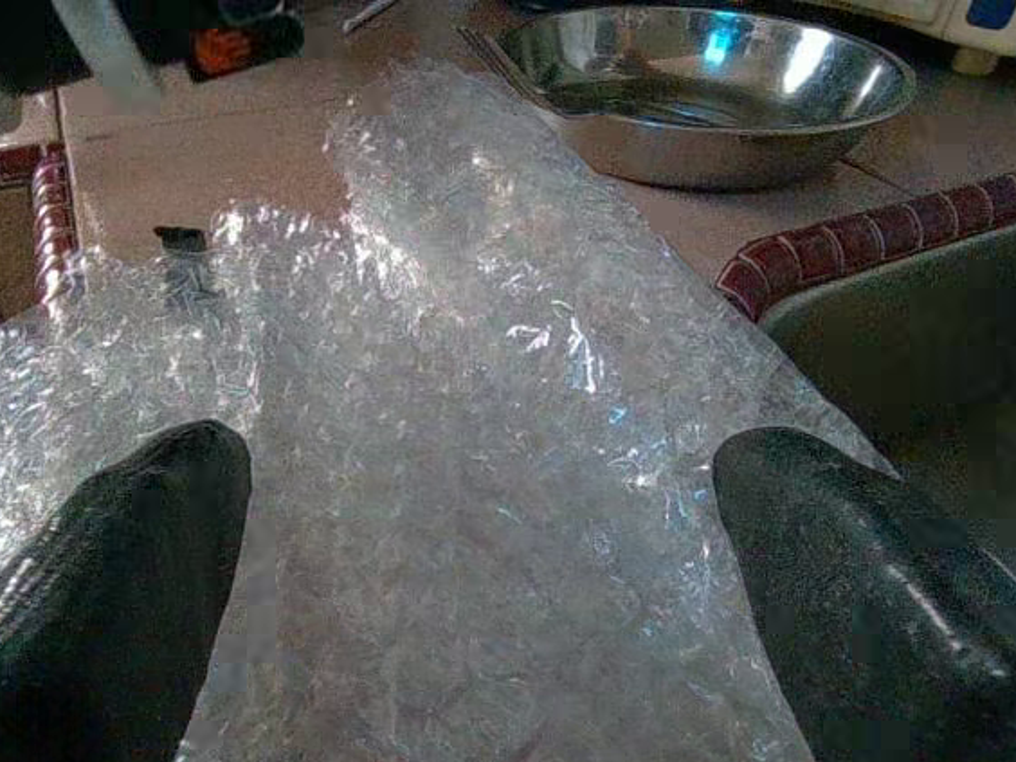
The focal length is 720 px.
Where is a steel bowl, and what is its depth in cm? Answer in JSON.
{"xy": [687, 98], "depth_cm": 34.0}
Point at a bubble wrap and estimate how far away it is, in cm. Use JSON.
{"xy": [498, 662], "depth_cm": 10.2}
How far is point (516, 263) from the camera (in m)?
0.17
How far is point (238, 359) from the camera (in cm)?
16.2
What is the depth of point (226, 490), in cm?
8.9
